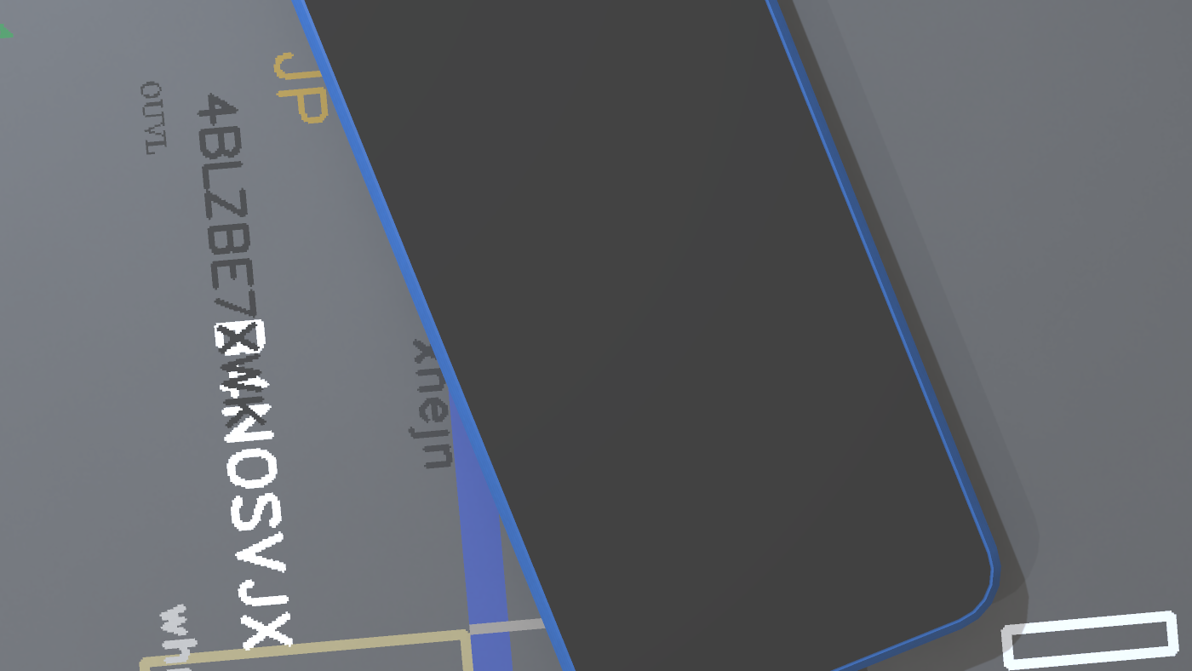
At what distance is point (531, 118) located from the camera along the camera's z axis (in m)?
0.228

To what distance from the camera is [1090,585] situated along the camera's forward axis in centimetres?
23.7

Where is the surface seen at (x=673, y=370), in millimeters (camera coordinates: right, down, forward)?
(12, 5, 228)

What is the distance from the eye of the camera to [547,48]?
8.97 inches

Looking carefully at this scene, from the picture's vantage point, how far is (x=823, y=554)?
22.8 cm

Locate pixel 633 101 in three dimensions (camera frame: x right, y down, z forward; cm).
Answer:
(0.6, -3.5, 22.8)

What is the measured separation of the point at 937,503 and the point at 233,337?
0.112 metres

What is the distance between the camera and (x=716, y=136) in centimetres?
22.8

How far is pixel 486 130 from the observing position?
228mm

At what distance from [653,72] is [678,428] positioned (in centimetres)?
5.4

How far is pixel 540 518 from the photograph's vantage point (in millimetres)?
228

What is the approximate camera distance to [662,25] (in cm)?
22.8

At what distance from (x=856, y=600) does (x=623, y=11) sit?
9.6 cm

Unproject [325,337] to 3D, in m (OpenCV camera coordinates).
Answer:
(-0.042, 0.000, 0.237)

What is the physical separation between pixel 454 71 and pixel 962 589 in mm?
110

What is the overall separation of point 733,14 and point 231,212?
0.084 m

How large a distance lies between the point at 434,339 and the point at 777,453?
55 millimetres

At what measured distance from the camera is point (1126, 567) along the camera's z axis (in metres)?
0.237
